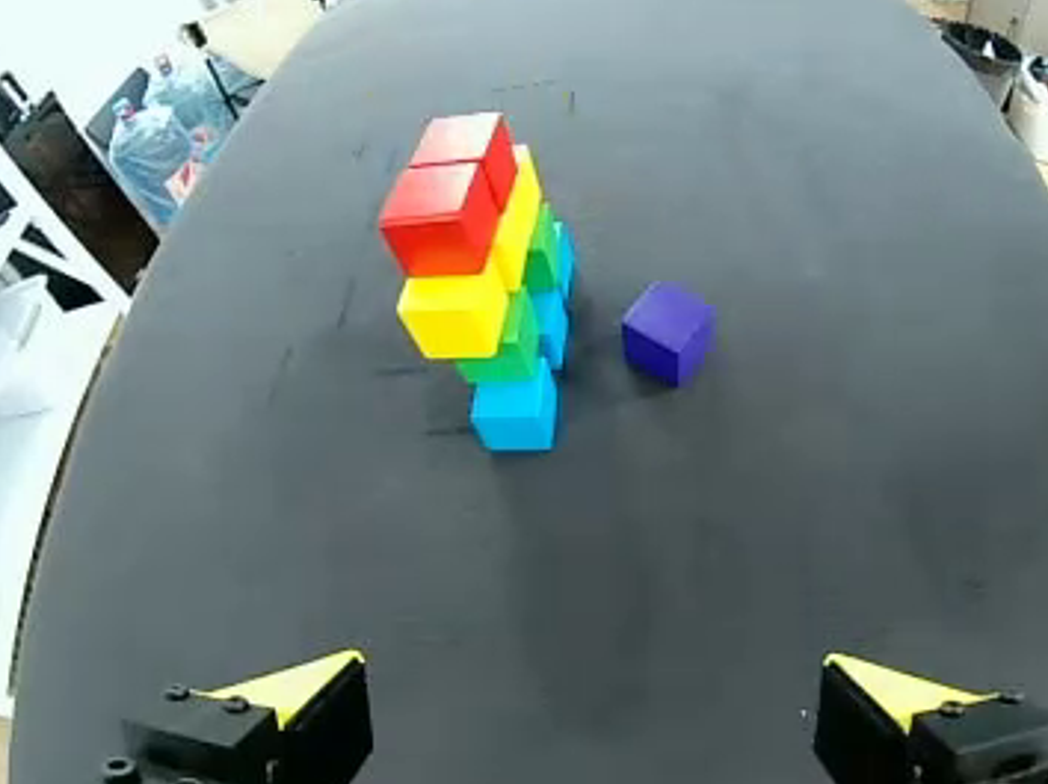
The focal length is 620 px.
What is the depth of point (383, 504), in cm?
27.8
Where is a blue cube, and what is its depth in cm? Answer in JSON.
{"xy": [513, 415], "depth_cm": 25.6}
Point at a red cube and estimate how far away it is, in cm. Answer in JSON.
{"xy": [439, 214], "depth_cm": 19.2}
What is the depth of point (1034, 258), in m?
0.30
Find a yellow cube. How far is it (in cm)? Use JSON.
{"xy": [454, 312], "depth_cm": 20.9}
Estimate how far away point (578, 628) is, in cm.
24.1
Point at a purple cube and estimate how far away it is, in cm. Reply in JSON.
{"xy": [670, 320], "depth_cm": 26.9}
